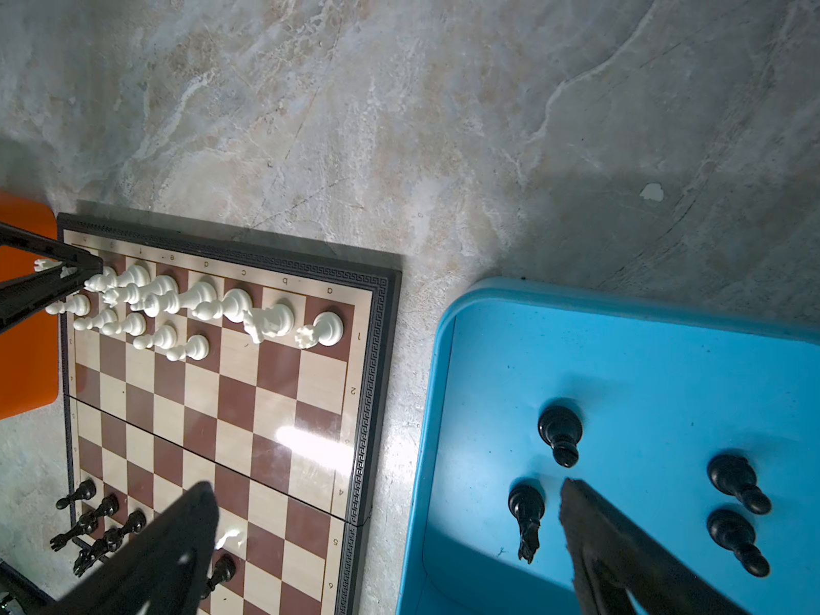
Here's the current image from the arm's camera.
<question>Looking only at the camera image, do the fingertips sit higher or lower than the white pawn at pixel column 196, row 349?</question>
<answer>lower</answer>
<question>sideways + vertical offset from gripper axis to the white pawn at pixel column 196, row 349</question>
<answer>left: 4.8 inches, down: 1.6 inches</answer>
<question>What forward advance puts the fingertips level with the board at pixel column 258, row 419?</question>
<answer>4.4 inches</answer>
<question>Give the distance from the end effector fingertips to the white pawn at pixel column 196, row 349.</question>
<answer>7.3 inches</answer>
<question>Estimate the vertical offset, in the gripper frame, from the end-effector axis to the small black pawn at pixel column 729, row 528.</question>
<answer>down: 2.4 inches</answer>
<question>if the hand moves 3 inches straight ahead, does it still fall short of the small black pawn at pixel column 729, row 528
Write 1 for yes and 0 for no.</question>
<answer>0</answer>
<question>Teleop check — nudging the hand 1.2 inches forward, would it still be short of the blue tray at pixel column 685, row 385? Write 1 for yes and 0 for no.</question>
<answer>1</answer>
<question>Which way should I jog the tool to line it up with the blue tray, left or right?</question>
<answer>right</answer>
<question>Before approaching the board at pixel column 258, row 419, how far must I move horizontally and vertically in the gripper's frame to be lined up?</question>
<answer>left: 3.2 inches, down: 3.1 inches</answer>
